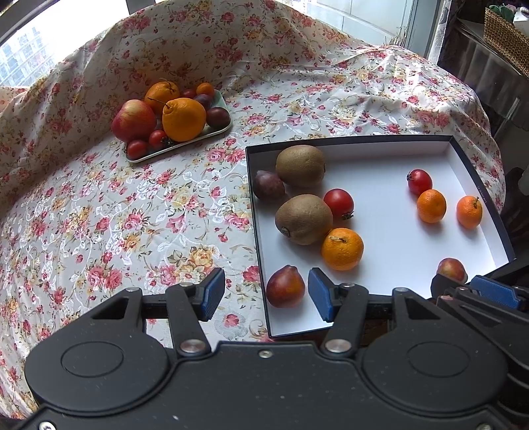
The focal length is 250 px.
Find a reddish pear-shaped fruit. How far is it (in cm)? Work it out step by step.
Pixel: (285, 290)
Edge pixels: (267, 299), (301, 278)
Span in the image = sqrt((301 - 267)**2 + (299 - 278)**2) = 40 px
Real span ~ 3.7 cm
Depth = focal length * real span / span in the image = 250 * 3.7 / 40 = 23.1 cm
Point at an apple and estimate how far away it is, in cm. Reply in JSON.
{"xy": [134, 121], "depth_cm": 32.1}
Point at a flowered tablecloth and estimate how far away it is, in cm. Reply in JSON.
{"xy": [139, 212], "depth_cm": 29.9}
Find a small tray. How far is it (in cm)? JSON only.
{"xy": [207, 130], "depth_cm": 37.4}
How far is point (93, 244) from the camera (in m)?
0.28
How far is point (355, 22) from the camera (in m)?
2.25
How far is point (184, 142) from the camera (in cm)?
35.0
